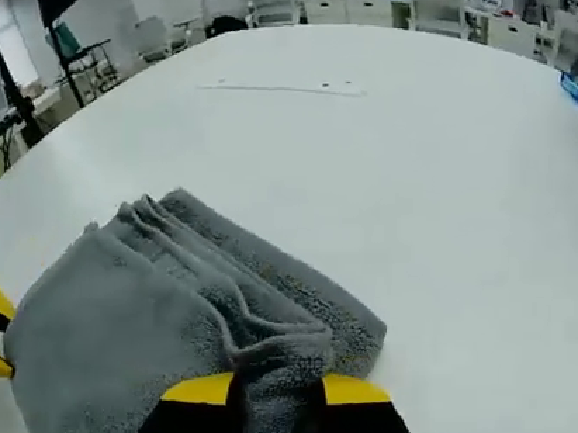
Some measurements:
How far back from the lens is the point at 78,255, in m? 0.173 m
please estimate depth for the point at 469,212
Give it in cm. 19.9 cm
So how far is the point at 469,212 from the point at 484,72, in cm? 43.7 cm
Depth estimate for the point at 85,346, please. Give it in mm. 128 mm
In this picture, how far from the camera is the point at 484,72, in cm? 43.4 cm
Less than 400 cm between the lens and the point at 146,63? yep
